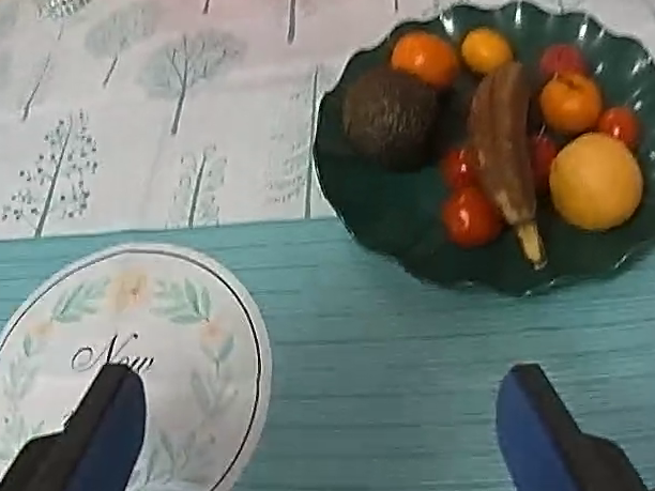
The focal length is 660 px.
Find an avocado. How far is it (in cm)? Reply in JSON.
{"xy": [385, 110], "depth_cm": 37.3}
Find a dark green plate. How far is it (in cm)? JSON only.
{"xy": [392, 212], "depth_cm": 38.6}
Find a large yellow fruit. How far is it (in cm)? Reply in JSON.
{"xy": [594, 178], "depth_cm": 32.4}
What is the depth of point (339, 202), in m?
0.38
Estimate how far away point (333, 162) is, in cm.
40.1
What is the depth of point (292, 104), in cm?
47.7
